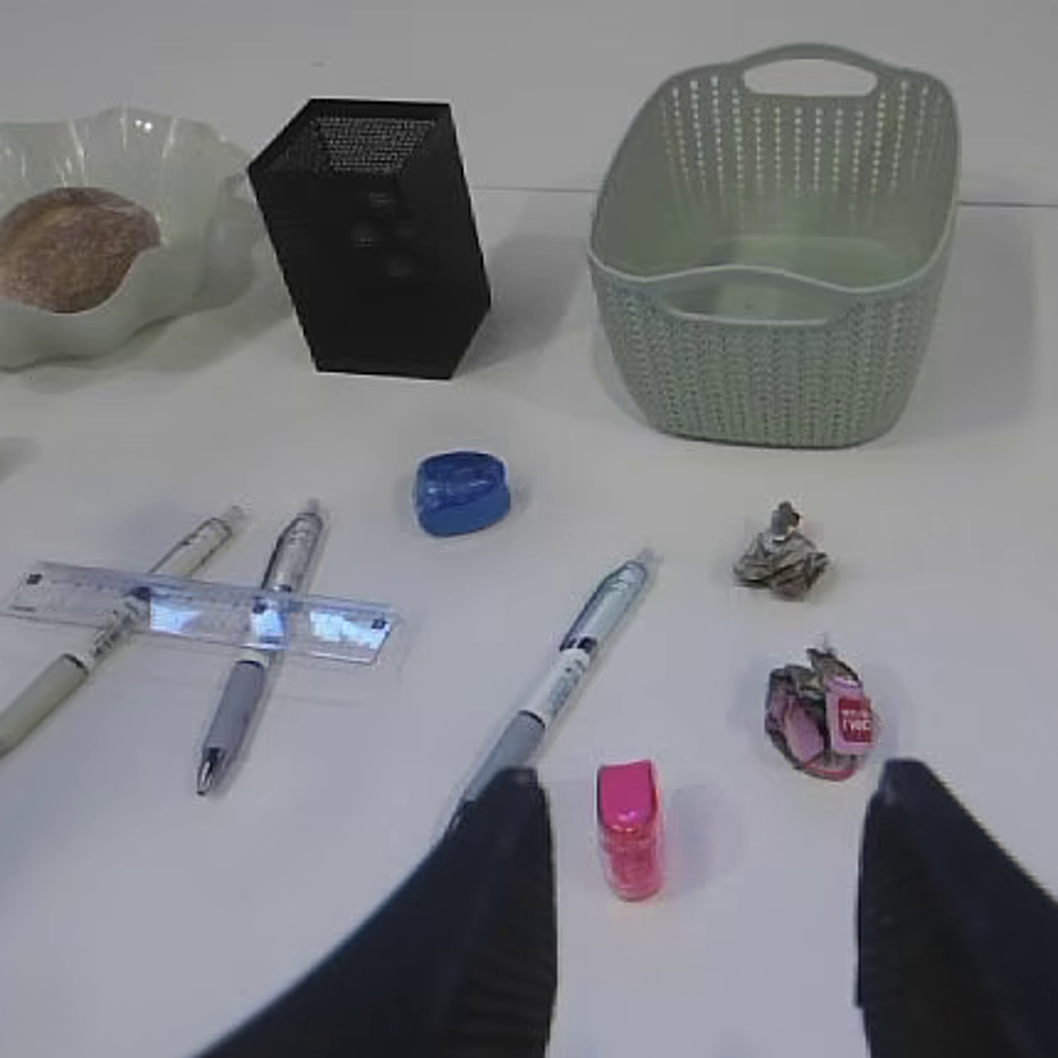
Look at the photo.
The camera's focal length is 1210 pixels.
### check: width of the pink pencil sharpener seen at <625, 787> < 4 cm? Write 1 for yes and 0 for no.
1

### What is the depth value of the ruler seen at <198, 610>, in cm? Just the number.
48.4

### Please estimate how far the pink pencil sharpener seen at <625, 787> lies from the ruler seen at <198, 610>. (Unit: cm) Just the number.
21.2

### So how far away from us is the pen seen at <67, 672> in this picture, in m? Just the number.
0.464

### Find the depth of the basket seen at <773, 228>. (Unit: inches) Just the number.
26.5

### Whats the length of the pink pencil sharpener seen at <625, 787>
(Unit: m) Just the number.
0.043

